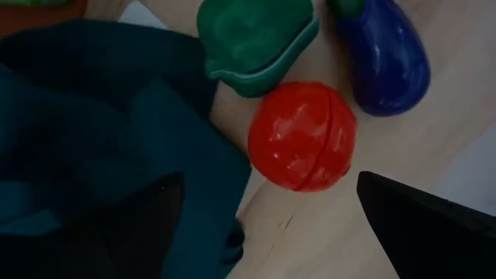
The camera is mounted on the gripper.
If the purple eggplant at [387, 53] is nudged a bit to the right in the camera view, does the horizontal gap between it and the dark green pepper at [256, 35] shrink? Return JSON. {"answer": "no"}
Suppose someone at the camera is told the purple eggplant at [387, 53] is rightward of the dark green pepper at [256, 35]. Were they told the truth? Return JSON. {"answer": "yes"}
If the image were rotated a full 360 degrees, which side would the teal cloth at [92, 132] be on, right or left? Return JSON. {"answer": "left"}
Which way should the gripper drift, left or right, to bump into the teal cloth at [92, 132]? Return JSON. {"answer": "left"}
